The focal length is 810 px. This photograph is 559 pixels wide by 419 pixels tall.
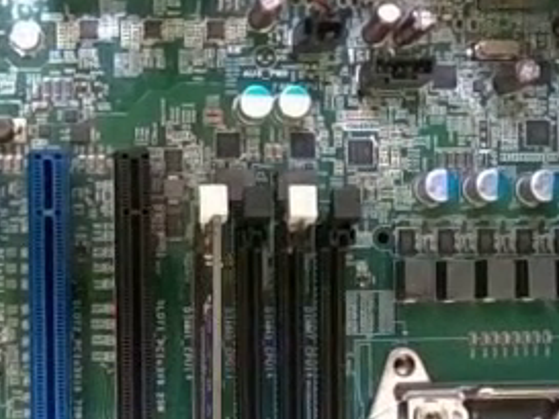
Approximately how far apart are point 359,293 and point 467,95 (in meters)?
0.058

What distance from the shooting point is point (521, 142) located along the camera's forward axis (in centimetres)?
22.0

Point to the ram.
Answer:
[216, 405]

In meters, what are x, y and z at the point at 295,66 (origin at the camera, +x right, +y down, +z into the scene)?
(0.003, -0.035, 0.211)

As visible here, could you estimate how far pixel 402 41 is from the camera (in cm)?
21.4

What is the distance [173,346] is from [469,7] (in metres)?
0.114

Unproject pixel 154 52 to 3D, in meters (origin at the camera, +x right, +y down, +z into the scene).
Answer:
(-0.031, -0.039, 0.205)

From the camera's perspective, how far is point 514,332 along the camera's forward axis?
21.4 centimetres

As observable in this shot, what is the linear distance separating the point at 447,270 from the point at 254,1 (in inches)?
3.18

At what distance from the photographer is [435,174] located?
0.677 feet

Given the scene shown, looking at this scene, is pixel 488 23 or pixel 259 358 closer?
pixel 259 358

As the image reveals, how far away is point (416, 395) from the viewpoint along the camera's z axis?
0.203 m

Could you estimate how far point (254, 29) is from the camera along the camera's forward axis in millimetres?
210

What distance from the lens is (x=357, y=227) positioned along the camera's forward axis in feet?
0.687

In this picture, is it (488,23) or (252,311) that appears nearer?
(252,311)

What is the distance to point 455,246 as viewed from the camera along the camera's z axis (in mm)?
214

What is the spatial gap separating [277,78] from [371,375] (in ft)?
0.257
